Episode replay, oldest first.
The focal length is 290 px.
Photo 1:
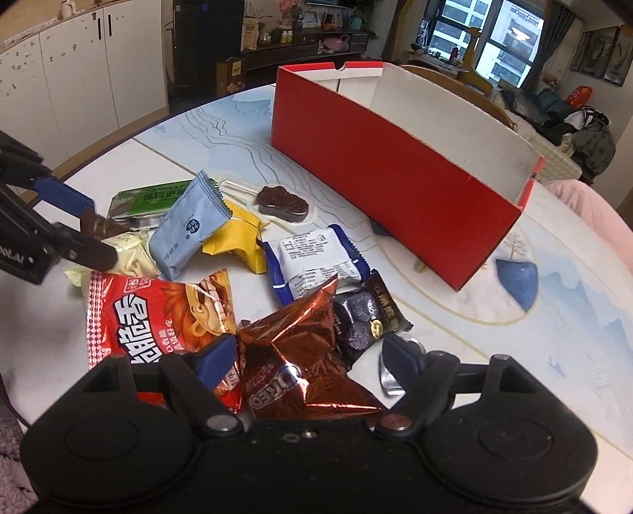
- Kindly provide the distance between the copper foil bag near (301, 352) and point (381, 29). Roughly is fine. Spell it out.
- five hundred three centimetres
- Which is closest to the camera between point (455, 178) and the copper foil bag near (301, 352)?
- the copper foil bag near (301, 352)
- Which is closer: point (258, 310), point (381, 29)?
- point (258, 310)
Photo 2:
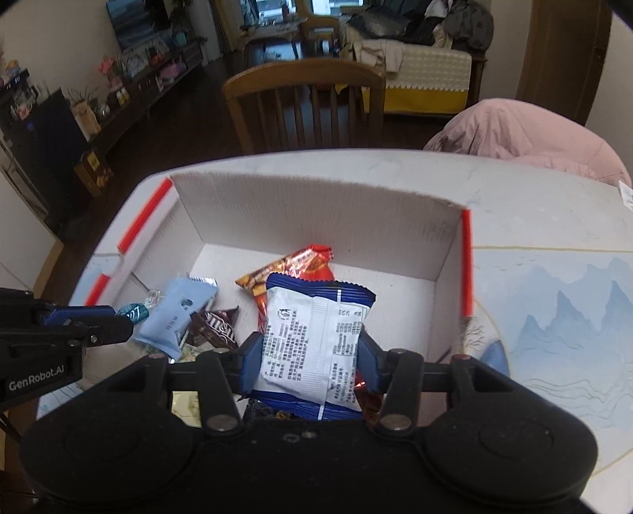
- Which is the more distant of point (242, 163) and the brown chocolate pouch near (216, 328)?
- point (242, 163)
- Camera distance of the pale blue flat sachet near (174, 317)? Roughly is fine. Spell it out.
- twenty-five centimetres
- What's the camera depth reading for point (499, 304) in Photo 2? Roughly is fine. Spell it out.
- twenty-six centimetres
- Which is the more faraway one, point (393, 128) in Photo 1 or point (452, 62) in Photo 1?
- point (452, 62) in Photo 1
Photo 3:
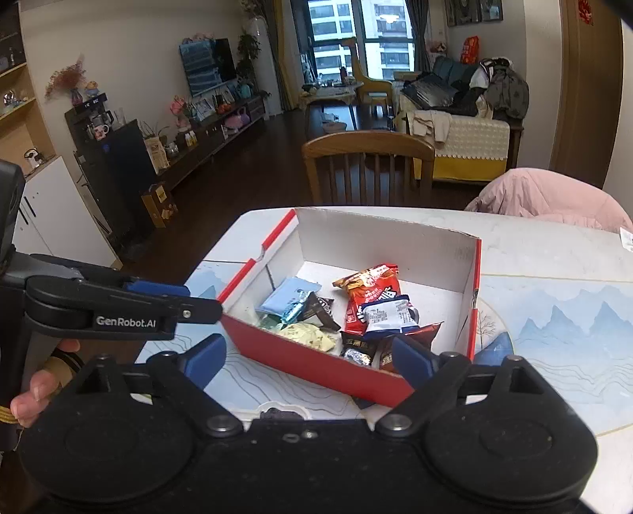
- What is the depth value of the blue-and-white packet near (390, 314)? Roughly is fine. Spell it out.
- thirty-four centimetres
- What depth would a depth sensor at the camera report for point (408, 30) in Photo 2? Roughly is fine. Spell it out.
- one hundred forty-nine centimetres
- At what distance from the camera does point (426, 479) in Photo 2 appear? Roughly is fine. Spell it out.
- four centimetres
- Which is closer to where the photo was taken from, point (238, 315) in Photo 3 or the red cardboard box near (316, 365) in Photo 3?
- the red cardboard box near (316, 365) in Photo 3
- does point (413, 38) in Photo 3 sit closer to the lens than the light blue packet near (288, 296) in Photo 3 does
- no
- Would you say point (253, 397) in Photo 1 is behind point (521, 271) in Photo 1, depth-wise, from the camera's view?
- no
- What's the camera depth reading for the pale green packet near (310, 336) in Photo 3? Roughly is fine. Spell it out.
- thirty-five centimetres
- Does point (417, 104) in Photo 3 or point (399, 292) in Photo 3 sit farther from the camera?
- point (417, 104) in Photo 3
